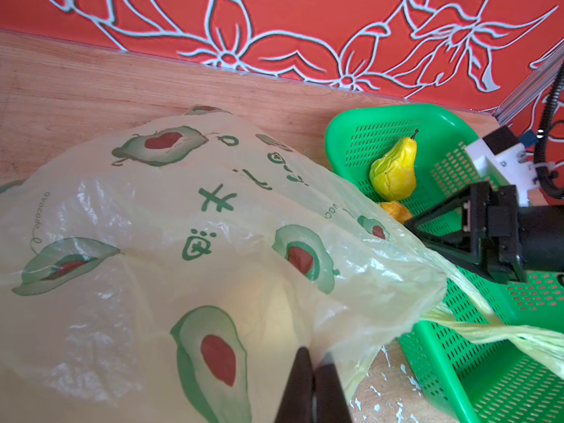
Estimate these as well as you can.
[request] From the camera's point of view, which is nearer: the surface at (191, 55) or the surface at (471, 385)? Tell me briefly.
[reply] The surface at (471, 385).
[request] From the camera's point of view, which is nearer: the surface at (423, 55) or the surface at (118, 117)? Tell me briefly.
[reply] The surface at (118, 117).
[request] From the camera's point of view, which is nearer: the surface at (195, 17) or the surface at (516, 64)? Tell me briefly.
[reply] The surface at (195, 17).
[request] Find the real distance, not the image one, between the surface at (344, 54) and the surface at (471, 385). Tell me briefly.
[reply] roughly 516 millimeters
